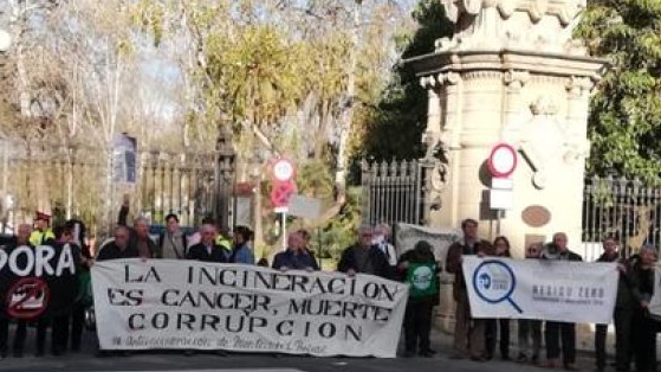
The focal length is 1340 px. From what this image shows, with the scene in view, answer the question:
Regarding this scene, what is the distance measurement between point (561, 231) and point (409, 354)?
4.94 m

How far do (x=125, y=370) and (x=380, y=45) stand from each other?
22449 mm

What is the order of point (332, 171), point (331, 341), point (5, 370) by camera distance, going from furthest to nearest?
point (332, 171)
point (331, 341)
point (5, 370)

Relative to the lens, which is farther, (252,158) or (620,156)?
(252,158)

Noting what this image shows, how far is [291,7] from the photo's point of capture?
34.2m

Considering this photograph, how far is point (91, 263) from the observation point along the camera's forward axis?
15.3m

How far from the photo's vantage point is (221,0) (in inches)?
1330

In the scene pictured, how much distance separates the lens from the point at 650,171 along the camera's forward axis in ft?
88.5

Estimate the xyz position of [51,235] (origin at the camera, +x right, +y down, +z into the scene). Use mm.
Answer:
(-3737, 651, 17732)

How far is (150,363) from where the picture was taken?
14879mm

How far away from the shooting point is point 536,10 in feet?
69.7

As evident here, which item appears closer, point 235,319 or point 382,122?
point 235,319

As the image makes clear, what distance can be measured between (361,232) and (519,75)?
16.3ft

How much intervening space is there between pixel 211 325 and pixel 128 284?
1.13 metres

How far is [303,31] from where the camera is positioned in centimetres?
3452

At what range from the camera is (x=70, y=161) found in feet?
74.8

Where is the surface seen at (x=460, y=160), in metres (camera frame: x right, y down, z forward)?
(2.01, -0.39, 21.08)

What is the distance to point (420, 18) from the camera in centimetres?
3330

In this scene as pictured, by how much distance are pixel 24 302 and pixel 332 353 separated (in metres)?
3.79

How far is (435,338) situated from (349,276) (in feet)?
13.5

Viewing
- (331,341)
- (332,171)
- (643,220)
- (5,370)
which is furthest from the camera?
(332,171)

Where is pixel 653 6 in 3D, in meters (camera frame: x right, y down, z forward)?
(6.10, -3.38, 26.19)
